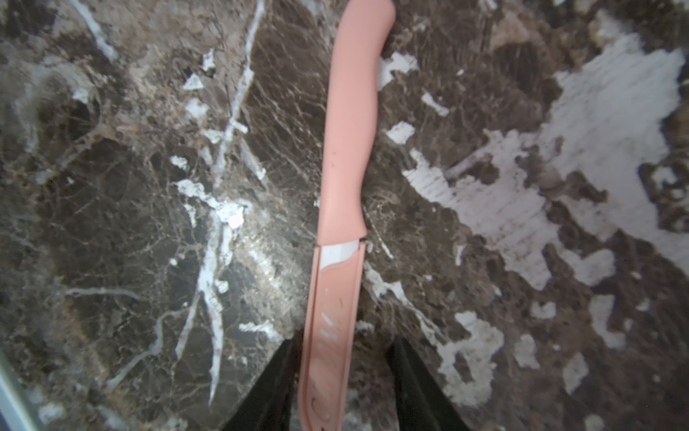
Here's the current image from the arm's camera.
Looking down the gripper's axis, how far ahead of the tips is the pink fruit knife (cm)? Digits only.
4.3

Is the pink fruit knife left or right of the gripper, and by how much (cm)? Digits only. Use signs: + is right.
+0.8

What's the tool-frame vertical offset between the gripper's line and the pink fruit knife (cm)? Digits only. Count down as positive.
-10.7

